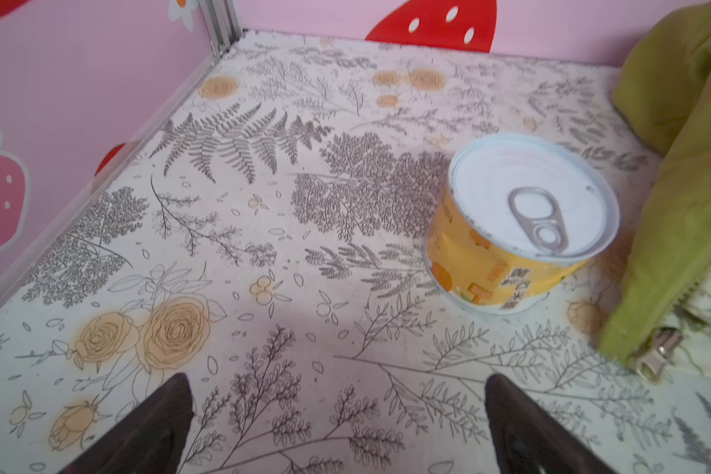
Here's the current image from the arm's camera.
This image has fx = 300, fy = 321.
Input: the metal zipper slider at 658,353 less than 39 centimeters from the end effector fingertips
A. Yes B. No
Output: A
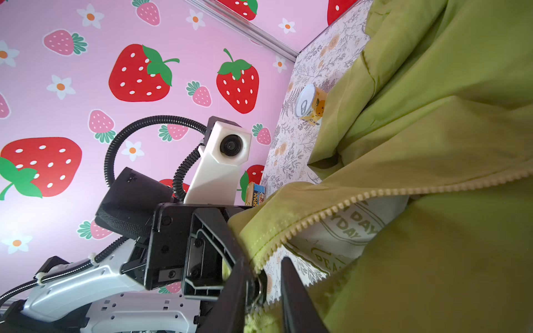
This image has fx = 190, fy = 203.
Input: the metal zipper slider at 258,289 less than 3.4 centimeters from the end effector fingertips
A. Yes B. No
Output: A
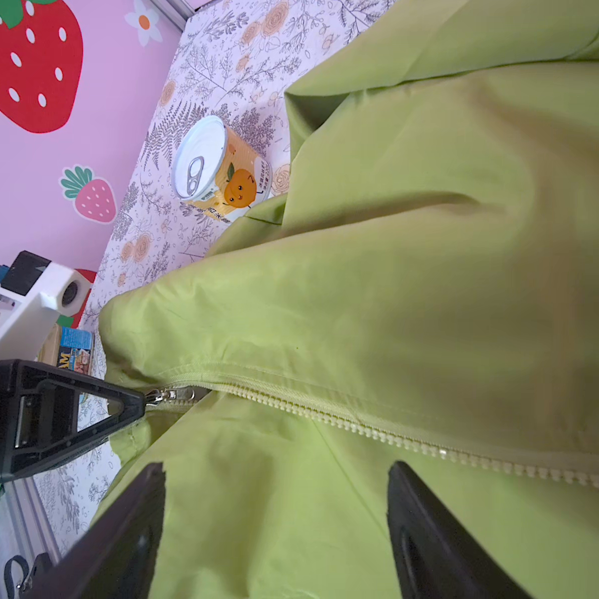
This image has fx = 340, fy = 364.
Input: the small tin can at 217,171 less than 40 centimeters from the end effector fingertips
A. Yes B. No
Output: A
